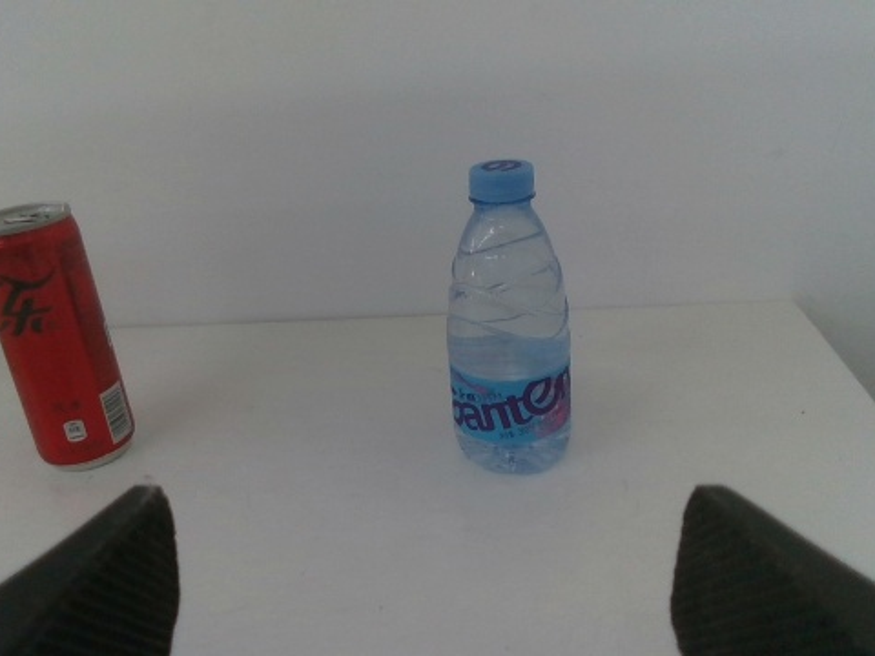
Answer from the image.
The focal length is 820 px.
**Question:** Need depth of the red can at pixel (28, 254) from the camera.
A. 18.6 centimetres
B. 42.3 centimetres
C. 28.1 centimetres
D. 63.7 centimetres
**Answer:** B. 42.3 centimetres

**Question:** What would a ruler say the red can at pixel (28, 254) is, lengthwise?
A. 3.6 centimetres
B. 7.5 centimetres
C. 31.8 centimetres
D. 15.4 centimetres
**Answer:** D. 15.4 centimetres

